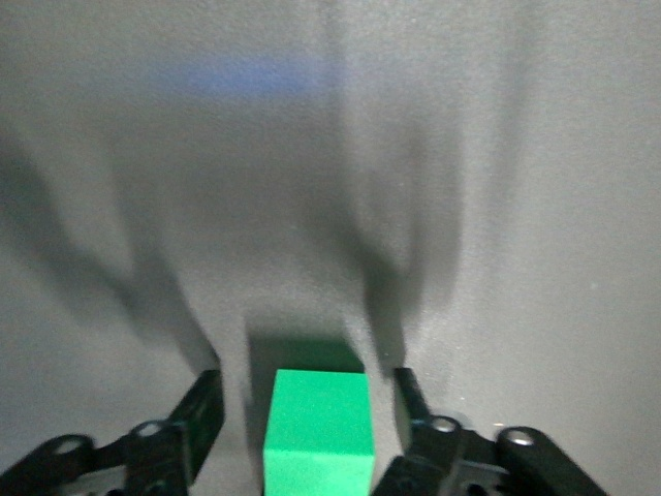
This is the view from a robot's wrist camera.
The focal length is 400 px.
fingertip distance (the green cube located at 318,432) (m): 0.044
